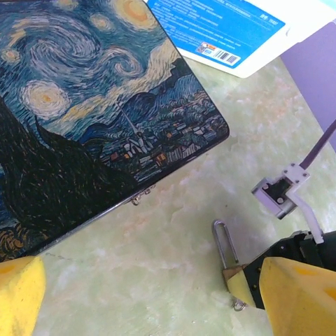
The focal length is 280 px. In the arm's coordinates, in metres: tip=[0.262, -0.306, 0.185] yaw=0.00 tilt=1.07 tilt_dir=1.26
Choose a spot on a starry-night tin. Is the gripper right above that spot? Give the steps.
Starry-night tin: pixel (51, 119)
Spot straight below the gripper: (55, 284)
Error right in the image: about -0.036 m
Error up in the image: about 0.098 m
Image right, in the arm's axes = (cos(yaw), sin(yaw)) = (cos(0.00), sin(0.00)) = (1.000, 0.000)
Image up, in the arm's axes = (-sin(yaw), cos(yaw)) = (0.000, 1.000)
Move = error right * image right + error up * image up = -0.036 * (1.000, 0.000) + 0.098 * (0.000, 1.000) = (-0.036, 0.098) m
Goal = tip + move = (0.262, -0.306) + (-0.036, 0.098) = (0.226, -0.208) m
Distance to move = sqrt((-0.036)^2 + 0.098^2) = 0.104 m
Lined up (within 0.02 m)? 0.104 >= 0.02, so no
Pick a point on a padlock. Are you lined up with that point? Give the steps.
Padlock: pixel (225, 241)
Spot straight below the gripper: (55, 284)
Error right in the image: about 0.191 m
Error up in the image: about 0.057 m
Image right, in the arm's axes = (cos(yaw), sin(yaw)) = (cos(0.00), sin(0.00)) = (1.000, 0.000)
Image up, in the arm's axes = (-sin(yaw), cos(yaw)) = (0.000, 1.000)
Move = error right * image right + error up * image up = 0.191 * (1.000, 0.000) + 0.057 * (0.000, 1.000) = (0.191, 0.057) m
Goal = tip + move = (0.262, -0.306) + (0.191, 0.057) = (0.453, -0.249) m
Distance to move = sqrt(0.191^2 + 0.057^2) = 0.199 m
Lined up (within 0.02 m)? 0.199 >= 0.02, so no
